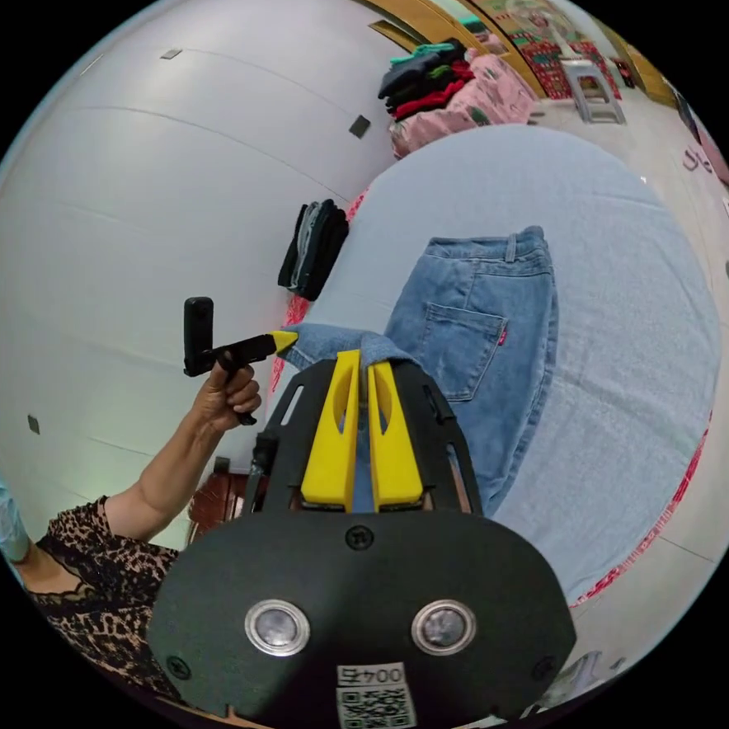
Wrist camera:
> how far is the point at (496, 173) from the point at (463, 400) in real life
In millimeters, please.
457 mm
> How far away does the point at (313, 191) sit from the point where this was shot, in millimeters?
920 mm
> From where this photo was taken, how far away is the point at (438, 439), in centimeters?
7 cm
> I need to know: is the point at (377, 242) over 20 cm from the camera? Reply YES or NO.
YES
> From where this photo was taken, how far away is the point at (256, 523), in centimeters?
5 cm
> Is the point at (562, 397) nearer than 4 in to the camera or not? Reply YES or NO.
NO
